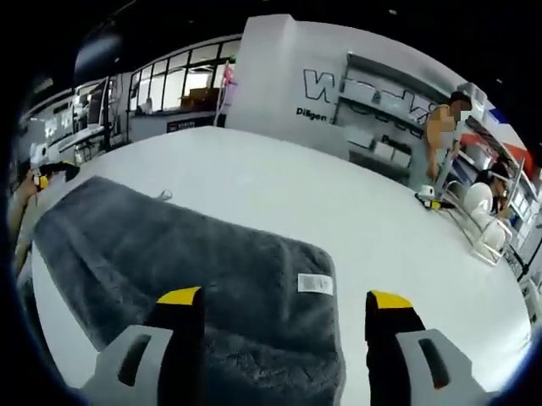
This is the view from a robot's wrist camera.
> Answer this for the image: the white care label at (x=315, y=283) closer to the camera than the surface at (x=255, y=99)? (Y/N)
Y
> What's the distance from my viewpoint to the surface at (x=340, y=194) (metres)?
Somewhere near 0.509m.
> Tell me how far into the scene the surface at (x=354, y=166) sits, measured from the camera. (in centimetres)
85.6cm or so.
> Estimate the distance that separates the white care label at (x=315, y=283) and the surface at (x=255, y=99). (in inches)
Straight line: 111.5in.
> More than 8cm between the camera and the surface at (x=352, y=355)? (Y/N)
Y
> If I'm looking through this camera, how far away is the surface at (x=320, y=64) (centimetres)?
It's roughly 187.9cm from the lens.
